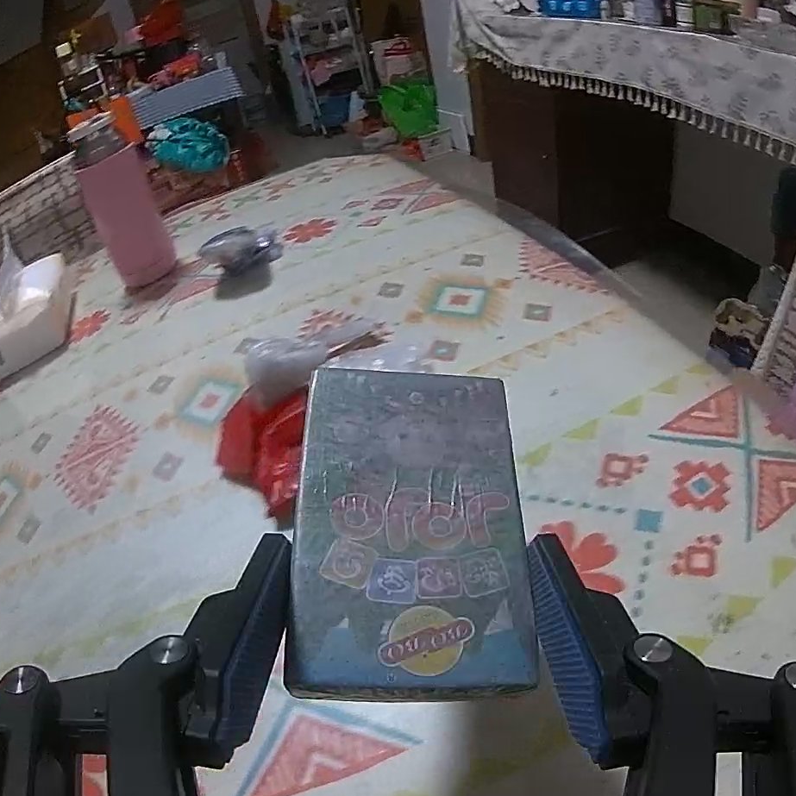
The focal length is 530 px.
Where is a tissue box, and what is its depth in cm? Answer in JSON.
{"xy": [28, 314], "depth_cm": 40.8}
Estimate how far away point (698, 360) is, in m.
0.29
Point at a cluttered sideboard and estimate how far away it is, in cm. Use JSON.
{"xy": [674, 59], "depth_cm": 82.6}
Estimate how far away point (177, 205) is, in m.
2.32
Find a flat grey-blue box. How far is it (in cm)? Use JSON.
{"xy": [411, 525], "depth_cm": 11.9}
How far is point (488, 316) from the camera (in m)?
0.35
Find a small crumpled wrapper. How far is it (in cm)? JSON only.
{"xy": [239, 249], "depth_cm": 42.9}
